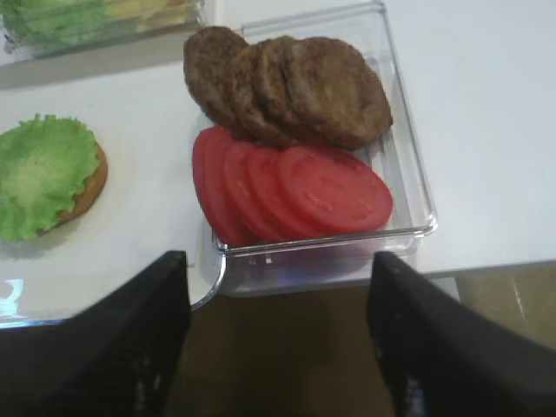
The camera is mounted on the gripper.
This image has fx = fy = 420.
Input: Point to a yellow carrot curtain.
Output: Not found
